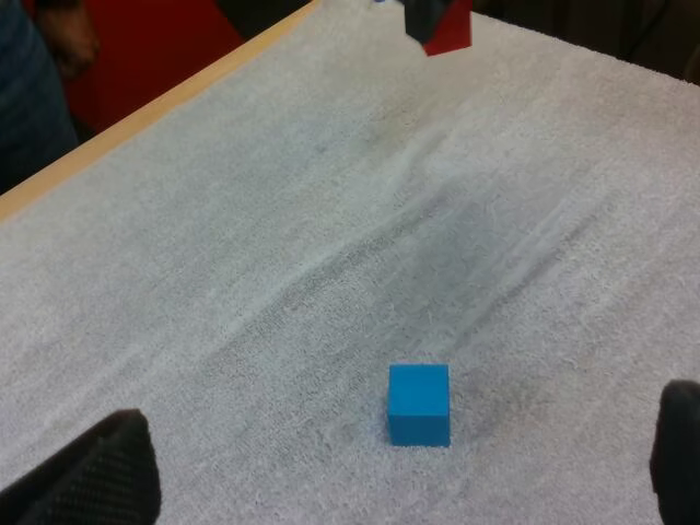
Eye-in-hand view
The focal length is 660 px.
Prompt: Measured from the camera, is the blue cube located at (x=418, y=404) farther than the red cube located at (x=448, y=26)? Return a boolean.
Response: False

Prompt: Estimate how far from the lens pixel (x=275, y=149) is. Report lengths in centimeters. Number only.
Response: 68.3

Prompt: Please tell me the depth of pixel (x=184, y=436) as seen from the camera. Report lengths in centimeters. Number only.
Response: 47.5

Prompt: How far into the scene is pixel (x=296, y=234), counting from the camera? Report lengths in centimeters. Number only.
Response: 59.6

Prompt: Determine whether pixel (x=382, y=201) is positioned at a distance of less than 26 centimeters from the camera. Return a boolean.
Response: False

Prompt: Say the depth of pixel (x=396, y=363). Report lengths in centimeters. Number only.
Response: 49.2

